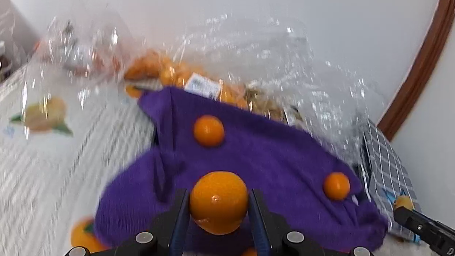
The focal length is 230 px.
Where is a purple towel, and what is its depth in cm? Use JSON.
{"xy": [278, 160], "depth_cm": 33.5}
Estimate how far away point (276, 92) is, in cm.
42.2
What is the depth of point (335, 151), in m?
0.374
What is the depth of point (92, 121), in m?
0.243
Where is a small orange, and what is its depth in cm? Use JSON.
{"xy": [336, 184], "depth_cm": 29.7}
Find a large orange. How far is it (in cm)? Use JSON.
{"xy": [219, 197], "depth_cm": 11.0}
